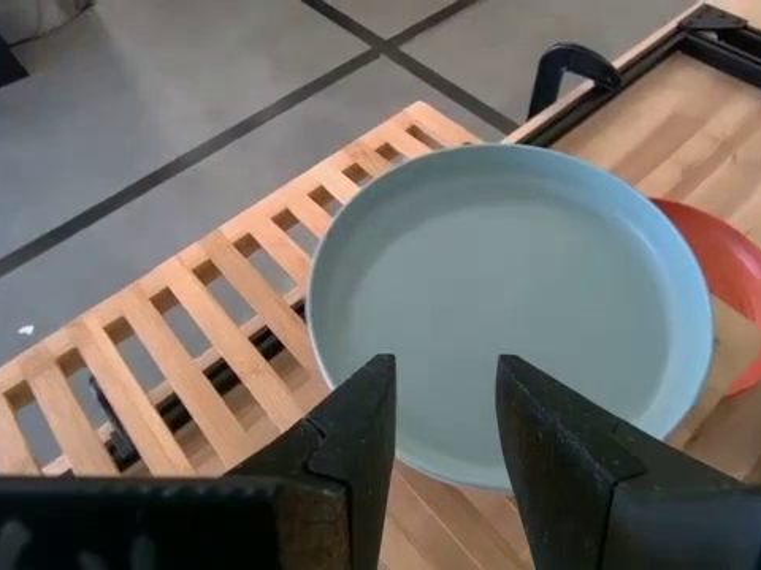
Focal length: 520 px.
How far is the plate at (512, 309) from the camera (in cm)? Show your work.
Physical size ~ 18.3 cm
Edges: (322, 370), (689, 248)
Apparent size = sqrt((689 - 322)**2 + (370 - 248)**2) = 387 px
Distance = focal length * physical size / apparent size = 520 * 18.3 / 387 = 24.6 cm
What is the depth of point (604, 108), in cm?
59.1
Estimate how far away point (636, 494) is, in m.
0.056
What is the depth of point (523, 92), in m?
1.909
